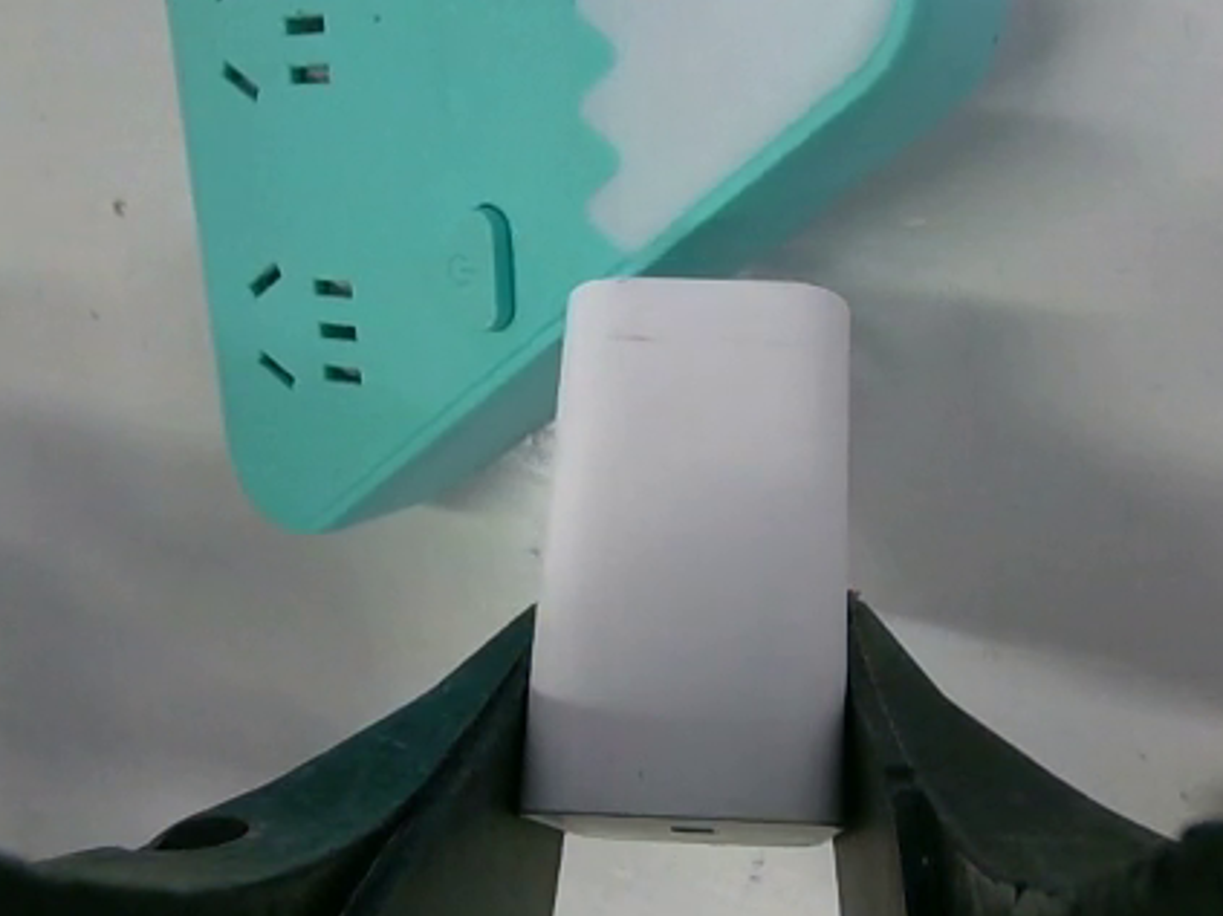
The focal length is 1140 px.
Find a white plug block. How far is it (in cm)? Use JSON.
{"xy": [689, 668], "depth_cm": 10.7}
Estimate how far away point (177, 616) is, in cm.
23.4
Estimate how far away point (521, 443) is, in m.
0.199
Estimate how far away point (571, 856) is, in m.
0.222
